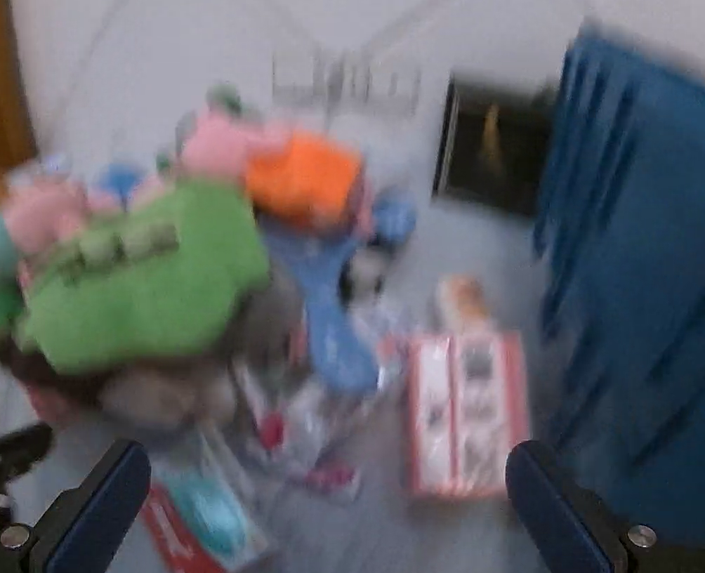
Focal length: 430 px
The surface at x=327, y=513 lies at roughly 28.5 cm from the camera.
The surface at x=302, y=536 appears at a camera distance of 27.0 cm.
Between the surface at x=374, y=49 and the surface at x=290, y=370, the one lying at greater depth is the surface at x=374, y=49.
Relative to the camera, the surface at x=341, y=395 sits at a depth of 33.4 cm.
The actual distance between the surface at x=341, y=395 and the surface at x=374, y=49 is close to 59.8 cm.
